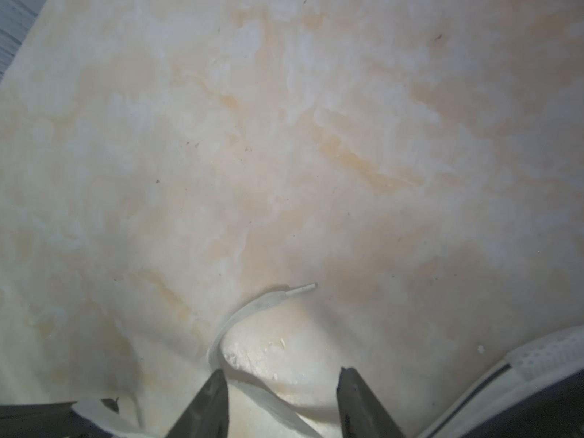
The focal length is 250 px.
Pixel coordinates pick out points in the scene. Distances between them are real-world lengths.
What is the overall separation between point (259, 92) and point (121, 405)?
0.229 m

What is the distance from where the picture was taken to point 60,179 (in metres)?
0.209

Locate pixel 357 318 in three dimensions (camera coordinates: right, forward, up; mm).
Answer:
(37, 138, -53)

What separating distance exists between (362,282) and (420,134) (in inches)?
3.32

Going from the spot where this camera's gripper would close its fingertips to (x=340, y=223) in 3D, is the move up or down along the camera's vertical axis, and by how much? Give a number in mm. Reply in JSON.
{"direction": "up", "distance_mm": 52}

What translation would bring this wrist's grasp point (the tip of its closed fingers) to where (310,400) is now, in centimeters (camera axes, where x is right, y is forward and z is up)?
(1.3, 4.5, -4.3)

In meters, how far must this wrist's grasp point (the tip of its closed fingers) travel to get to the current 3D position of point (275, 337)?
0.057

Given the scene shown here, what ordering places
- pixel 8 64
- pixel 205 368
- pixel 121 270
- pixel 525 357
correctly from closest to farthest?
pixel 525 357, pixel 205 368, pixel 121 270, pixel 8 64

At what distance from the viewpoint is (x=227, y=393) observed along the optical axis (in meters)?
0.082

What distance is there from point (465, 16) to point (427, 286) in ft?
0.464

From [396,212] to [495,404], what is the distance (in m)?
0.095

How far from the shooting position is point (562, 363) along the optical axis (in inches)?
4.41

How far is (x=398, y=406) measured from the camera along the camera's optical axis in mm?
127

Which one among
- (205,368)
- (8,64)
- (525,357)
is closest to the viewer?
(525,357)

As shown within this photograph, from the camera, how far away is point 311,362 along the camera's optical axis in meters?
0.140

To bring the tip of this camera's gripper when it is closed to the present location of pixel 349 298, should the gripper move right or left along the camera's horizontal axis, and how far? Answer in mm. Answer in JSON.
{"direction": "right", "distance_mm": 35}

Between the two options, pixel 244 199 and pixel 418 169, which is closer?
pixel 418 169

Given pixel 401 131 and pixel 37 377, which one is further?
pixel 37 377

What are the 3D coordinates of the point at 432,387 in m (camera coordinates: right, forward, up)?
(0.073, 0.125, -0.082)

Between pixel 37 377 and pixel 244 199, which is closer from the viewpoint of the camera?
pixel 244 199

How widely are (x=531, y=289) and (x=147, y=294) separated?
229 millimetres

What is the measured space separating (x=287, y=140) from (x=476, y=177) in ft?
0.355

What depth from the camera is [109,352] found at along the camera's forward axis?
6.87 inches

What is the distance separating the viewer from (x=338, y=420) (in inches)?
5.23

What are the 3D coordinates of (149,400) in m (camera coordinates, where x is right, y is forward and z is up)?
(-0.099, 0.162, -0.118)

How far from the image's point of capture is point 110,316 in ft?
0.585

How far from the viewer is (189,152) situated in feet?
0.590
